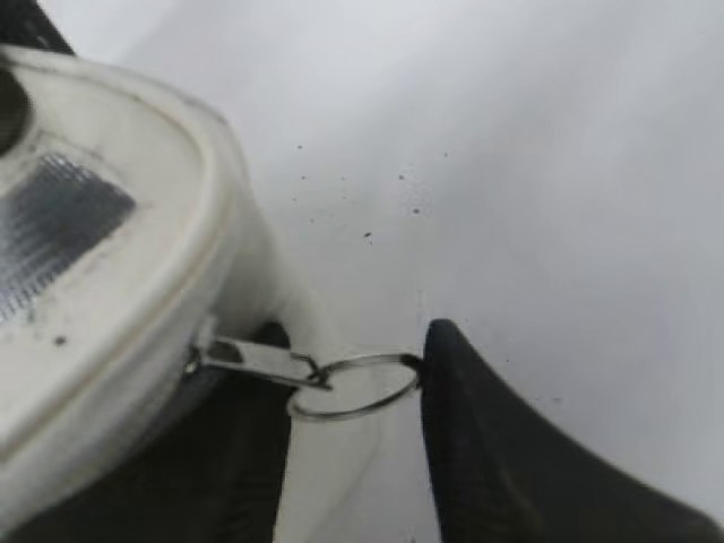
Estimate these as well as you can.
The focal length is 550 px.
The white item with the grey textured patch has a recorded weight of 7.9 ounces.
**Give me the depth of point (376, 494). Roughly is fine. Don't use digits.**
Fifteen centimetres.

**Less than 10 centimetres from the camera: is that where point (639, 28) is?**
No.

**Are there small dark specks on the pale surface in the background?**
Yes, there are.

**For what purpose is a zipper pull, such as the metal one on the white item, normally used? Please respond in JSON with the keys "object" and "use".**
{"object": "zipper pull", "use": "opening and closing a zipper"}

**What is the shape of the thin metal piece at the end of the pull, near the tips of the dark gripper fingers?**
A round ring.

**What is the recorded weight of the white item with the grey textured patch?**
Its recorded weight is 7.9 ounces.

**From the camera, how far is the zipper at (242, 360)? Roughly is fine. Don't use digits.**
Ten centimetres.

